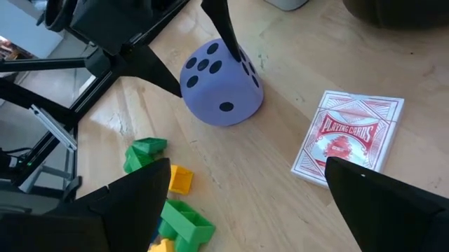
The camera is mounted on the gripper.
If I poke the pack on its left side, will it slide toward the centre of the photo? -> No.
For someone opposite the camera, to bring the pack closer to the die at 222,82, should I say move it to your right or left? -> Right.
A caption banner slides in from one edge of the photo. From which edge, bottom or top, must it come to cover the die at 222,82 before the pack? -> Top.
